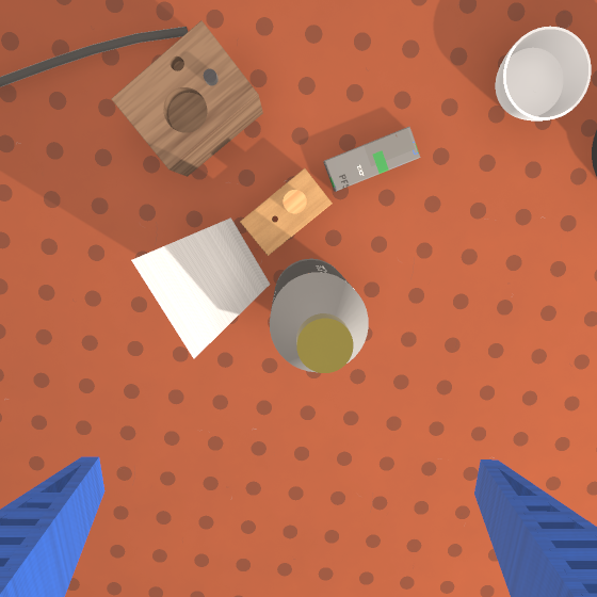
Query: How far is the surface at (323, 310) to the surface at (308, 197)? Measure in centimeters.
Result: About 14.9 centimeters.
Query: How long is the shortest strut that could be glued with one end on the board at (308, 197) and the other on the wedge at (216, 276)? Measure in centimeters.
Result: About 0.6 centimeters.
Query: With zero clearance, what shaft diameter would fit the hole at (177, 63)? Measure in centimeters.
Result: About 1.0 centimeters.
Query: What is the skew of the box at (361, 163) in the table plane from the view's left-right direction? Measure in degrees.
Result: About 21°.
